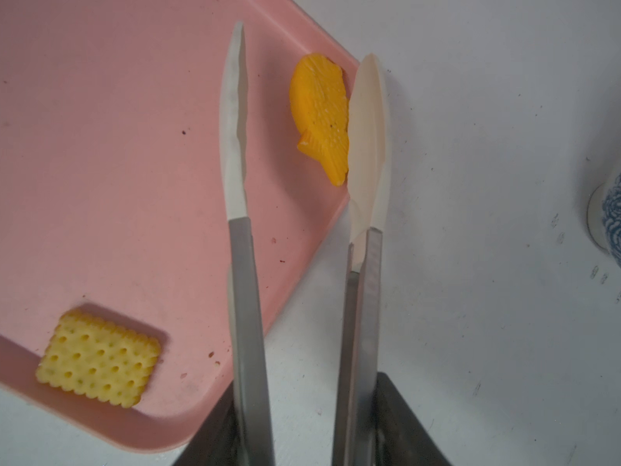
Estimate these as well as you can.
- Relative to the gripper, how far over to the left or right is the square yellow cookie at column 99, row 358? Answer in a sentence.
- In the left-right direction, the square yellow cookie at column 99, row 358 is displaced from the claw by 3.8 in to the left.
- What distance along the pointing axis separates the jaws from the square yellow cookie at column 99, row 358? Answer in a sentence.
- Along the gripper's pointing direction, the square yellow cookie at column 99, row 358 lies ahead of the fingertips by 1.0 in.
